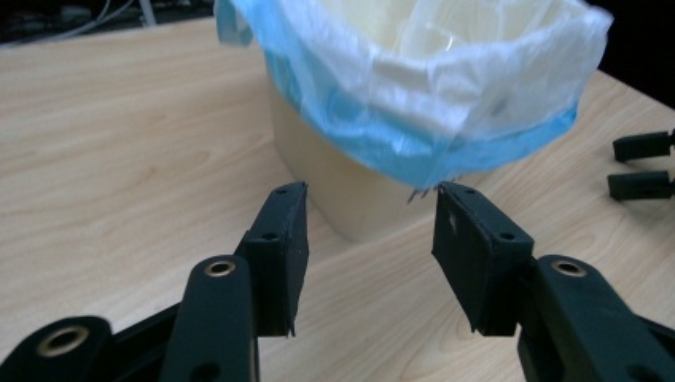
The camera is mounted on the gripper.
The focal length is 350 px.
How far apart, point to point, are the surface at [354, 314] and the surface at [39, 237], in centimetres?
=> The segment joining the surface at [354, 314] and the surface at [39, 237] has a length of 21.4 cm.
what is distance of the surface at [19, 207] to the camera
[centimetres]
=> The range from the camera to the surface at [19, 207] is 24.0 cm.
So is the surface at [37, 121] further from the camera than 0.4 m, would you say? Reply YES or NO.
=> NO
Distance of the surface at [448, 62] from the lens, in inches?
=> The depth of the surface at [448, 62] is 5.4 in.
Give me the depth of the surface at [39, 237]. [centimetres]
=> The surface at [39, 237] has a depth from the camera of 22.7 cm.
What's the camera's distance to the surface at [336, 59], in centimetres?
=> In this image, the depth of the surface at [336, 59] is roughly 13.7 cm.
